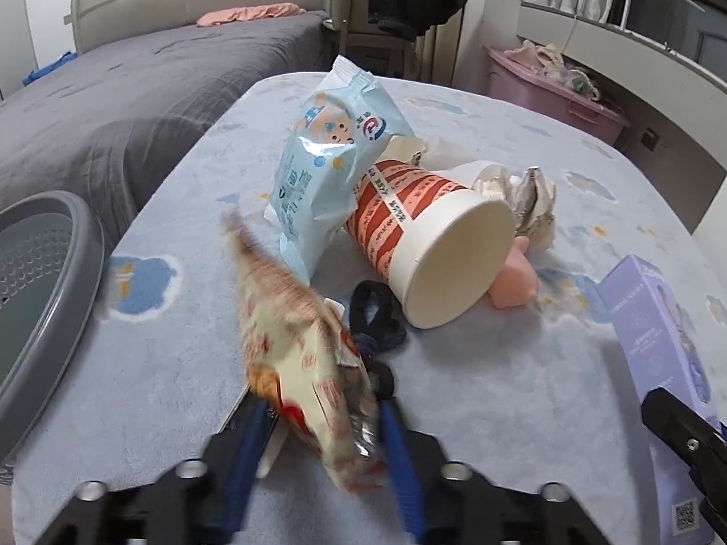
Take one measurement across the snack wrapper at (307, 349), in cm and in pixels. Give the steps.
Real size ~ 3.9 cm
Edge pixels: (257, 395), (340, 320)
Size in the image = sqrt((340 - 257)**2 + (395 - 320)**2) = 112 px
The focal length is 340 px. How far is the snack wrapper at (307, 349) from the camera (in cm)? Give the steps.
Depth = focal length * real size / size in the image = 340 * 3.9 / 112 = 11.8 cm
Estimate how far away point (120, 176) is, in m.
0.296
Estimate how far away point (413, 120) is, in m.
0.343
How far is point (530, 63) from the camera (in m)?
0.844
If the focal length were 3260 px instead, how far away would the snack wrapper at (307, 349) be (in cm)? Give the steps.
Depth = focal length * real size / size in the image = 3260 * 3.9 / 112 = 113.5 cm
